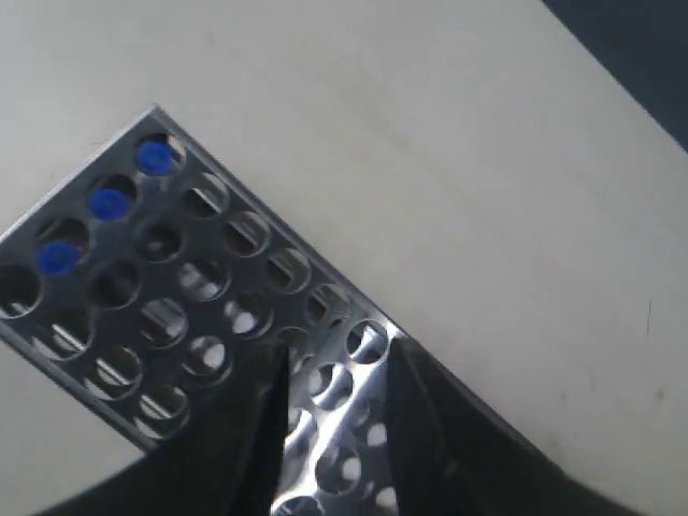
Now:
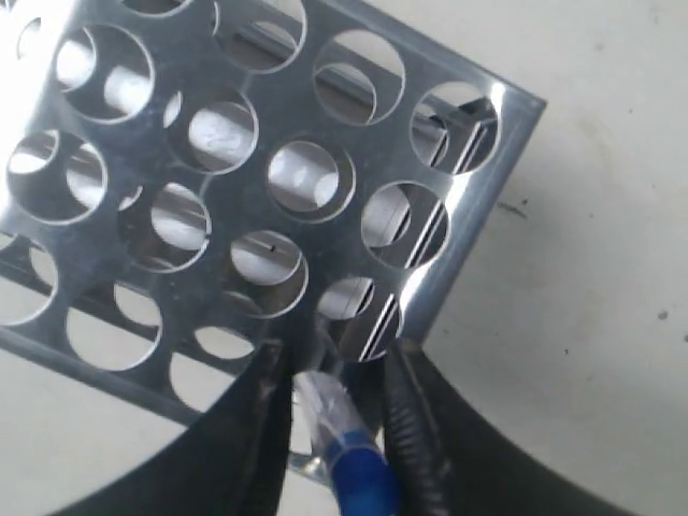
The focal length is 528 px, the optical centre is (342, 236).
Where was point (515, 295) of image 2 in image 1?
out of view
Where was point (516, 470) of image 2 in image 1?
on the gripper
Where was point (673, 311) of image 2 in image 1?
out of view
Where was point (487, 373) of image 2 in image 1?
out of view
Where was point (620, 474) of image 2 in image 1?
out of view
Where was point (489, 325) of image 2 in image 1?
out of view
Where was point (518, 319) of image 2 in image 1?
out of view
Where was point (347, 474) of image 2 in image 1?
out of view
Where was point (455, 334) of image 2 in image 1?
out of view
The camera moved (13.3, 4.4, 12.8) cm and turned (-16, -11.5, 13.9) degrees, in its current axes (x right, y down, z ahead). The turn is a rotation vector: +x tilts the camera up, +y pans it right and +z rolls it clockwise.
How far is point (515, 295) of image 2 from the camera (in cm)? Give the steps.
Match in image 1: out of view, so can't triangulate
Depth by eye ≈ 22.3 cm
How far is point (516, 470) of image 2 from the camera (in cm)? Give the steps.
Match in image 1: it moves with the camera, so can't triangulate
Depth by eye ≈ 7.0 cm
